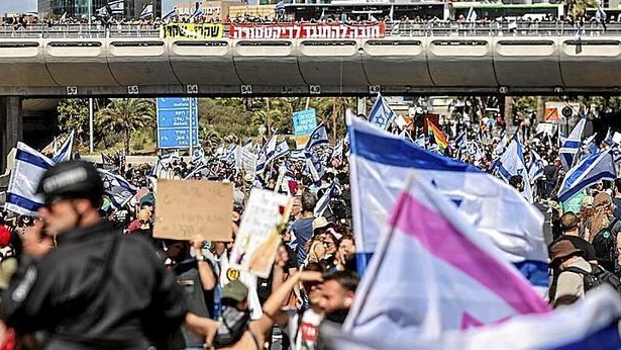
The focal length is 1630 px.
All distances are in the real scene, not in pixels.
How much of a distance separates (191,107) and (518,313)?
4655 centimetres

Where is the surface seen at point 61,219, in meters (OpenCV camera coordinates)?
(-0.88, 0.15, 5.72)

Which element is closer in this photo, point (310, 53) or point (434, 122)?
point (434, 122)

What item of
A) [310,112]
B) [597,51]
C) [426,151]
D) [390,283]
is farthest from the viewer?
[597,51]

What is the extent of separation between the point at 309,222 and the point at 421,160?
8.42 meters

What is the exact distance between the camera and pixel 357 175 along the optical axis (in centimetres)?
821

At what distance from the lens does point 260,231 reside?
10.3 meters

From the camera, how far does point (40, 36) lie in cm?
5691

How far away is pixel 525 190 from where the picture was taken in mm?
22624

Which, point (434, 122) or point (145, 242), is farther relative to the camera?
point (434, 122)

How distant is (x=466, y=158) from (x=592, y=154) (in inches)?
488

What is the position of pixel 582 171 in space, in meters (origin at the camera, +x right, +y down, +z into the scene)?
(3.85, -0.05, 23.17)

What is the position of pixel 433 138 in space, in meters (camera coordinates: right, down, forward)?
(3.16, -0.94, 41.83)

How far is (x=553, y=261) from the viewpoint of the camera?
36.8ft

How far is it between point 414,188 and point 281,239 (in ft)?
16.8

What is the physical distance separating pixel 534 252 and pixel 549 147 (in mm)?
46449

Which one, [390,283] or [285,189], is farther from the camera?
[285,189]

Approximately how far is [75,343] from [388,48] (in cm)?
5099

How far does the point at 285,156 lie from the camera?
43.2 meters

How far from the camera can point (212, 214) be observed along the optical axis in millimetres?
9953

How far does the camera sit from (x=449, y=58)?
56.1 m

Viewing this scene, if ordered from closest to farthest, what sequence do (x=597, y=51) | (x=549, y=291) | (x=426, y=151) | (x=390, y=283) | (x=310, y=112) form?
1. (x=390, y=283)
2. (x=426, y=151)
3. (x=549, y=291)
4. (x=310, y=112)
5. (x=597, y=51)

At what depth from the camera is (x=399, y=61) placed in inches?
2224
